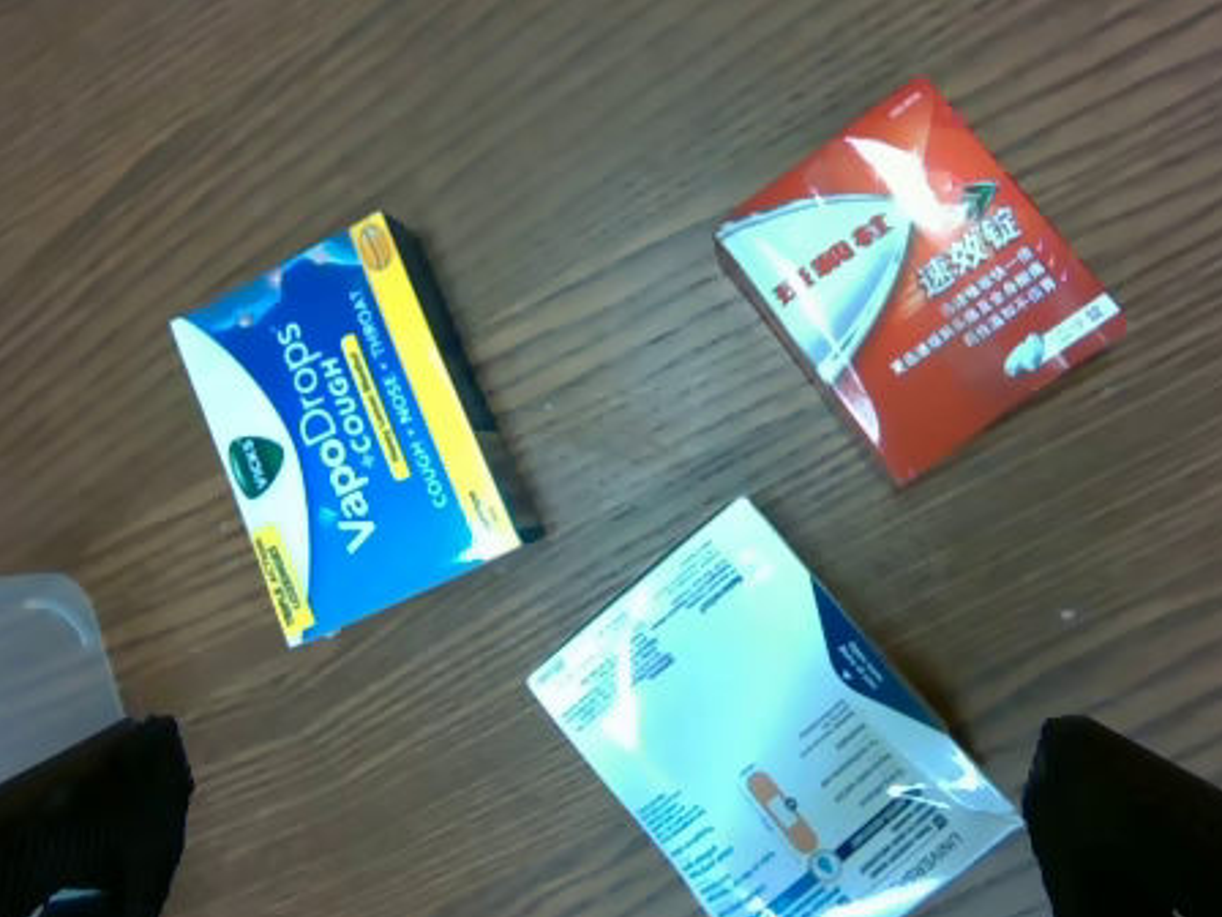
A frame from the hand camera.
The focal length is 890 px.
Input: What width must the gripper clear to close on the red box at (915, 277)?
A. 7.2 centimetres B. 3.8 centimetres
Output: A
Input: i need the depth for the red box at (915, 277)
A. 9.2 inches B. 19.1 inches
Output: A
